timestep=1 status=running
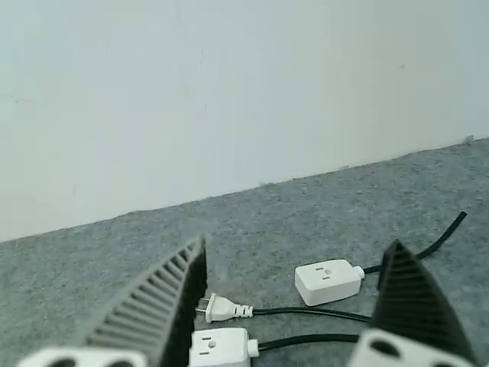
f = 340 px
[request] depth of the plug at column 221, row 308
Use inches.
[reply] Approximately 11.5 inches.
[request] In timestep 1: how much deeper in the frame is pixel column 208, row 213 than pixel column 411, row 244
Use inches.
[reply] The gap is 4.3 inches.
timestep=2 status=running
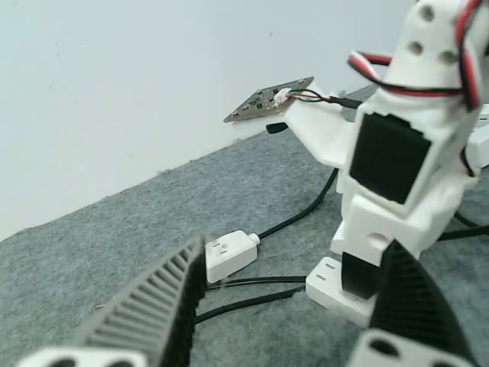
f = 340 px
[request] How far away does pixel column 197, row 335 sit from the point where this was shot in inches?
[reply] I'd say 10.2 inches.
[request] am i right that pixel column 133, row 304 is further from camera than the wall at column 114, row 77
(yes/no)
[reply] No
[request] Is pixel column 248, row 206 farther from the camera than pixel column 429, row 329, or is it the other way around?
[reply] Pixel column 248, row 206 is further.
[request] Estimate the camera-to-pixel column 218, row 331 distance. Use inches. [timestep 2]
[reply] About 10.0 inches.
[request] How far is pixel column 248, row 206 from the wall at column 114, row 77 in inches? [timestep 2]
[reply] Around 8.7 inches, point to point.
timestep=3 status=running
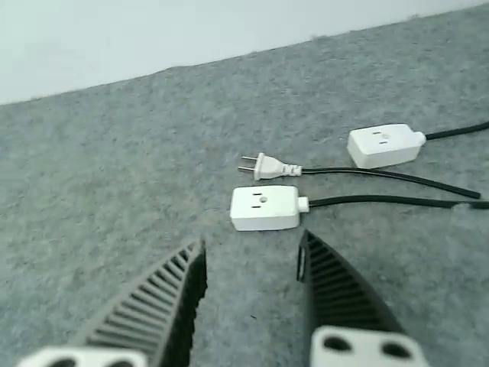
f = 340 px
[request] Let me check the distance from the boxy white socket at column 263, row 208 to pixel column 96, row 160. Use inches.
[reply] About 8.0 inches.
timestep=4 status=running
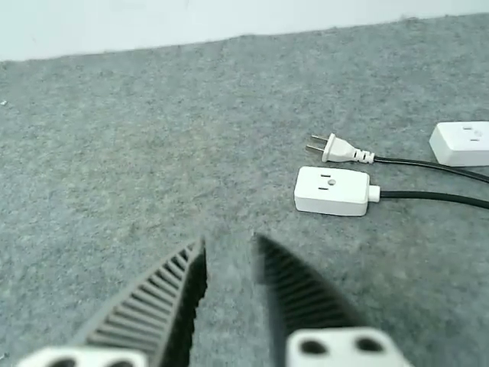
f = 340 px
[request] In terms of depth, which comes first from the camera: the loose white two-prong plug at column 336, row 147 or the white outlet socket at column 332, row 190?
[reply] Closer: the white outlet socket
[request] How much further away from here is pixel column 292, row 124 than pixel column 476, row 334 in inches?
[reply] 5.3 inches farther.
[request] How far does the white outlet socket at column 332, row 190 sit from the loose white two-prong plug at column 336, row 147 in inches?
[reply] 2.1 inches or so.
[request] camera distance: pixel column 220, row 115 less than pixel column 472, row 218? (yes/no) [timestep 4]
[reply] No
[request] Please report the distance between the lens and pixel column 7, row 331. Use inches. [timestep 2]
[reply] The camera is 12.3 inches from pixel column 7, row 331.
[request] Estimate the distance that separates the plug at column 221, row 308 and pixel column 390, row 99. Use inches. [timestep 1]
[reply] About 14.3 inches apart.
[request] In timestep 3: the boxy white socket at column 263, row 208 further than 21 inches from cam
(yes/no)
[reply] No
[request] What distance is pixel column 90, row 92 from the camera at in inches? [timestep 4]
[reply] 16.5 inches or so.
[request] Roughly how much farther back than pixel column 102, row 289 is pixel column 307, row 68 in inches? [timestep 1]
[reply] I'd say 3.8 inches.
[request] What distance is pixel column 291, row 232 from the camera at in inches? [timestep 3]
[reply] The camera is 10.2 inches from pixel column 291, row 232.
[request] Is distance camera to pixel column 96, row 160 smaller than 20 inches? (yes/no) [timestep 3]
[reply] Yes
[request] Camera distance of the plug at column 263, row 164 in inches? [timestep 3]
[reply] I'd say 11.7 inches.
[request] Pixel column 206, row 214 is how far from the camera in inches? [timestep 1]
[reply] Somewhere near 17.8 inches.
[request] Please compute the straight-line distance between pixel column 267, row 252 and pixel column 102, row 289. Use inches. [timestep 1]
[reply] Just about 6.7 inches.
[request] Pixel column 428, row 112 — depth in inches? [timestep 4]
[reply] 11.9 inches from the camera.
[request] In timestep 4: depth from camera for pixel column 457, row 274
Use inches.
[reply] About 8.3 inches from the camera.
